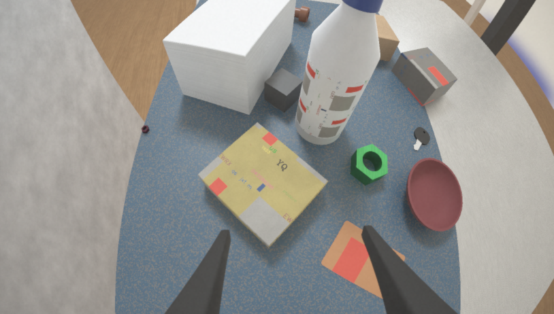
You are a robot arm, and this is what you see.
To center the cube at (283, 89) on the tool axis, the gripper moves 0.00 meters left and 0.04 meters up.
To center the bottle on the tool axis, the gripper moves 0.04 meters right and 0.07 meters up.
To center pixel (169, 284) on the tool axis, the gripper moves 0.12 meters left and 0.12 meters down.
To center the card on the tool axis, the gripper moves 0.07 meters right and 0.11 meters down.
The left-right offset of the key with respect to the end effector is 0.19 meters right.
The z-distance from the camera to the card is 0.21 meters.
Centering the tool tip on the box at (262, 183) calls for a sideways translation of 0.02 meters left.
